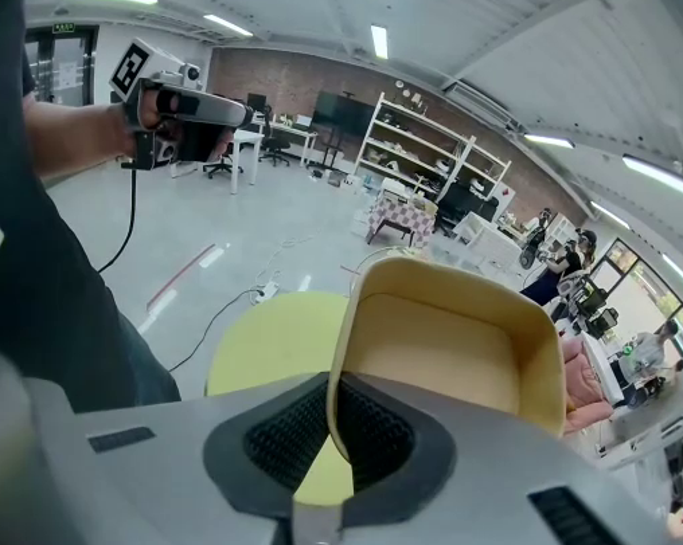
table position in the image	[265, 344]
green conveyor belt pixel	no green conveyor belt in view
